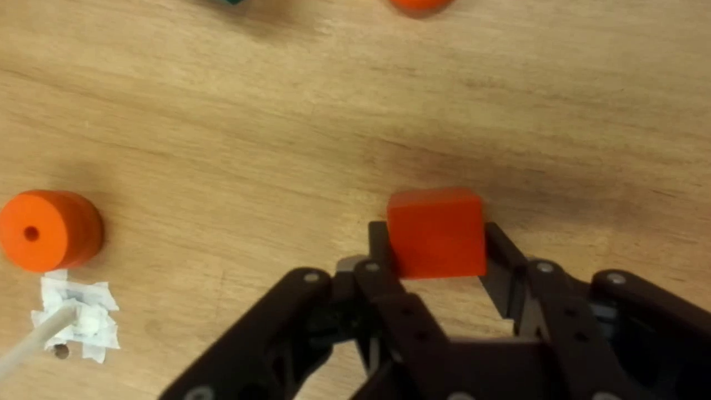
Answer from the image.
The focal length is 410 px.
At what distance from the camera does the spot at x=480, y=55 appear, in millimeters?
161 millimeters
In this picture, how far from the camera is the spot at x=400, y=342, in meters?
0.086 meters
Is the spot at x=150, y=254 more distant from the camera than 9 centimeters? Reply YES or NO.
YES
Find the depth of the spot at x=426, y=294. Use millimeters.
179 millimeters
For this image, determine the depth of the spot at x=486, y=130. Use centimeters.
16.5 centimeters
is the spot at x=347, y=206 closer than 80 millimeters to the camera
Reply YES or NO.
NO
